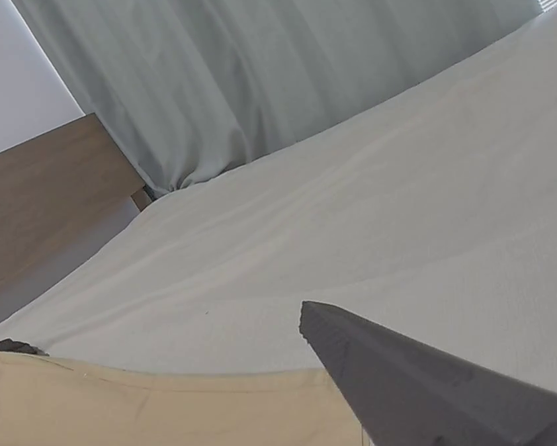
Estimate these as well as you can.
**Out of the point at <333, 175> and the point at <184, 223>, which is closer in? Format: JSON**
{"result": "point at <333, 175>"}

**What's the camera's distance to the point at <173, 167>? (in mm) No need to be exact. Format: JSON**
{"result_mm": 1289}

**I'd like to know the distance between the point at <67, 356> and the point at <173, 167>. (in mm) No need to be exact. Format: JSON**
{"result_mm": 932}

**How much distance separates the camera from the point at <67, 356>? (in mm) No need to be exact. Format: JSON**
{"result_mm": 472}

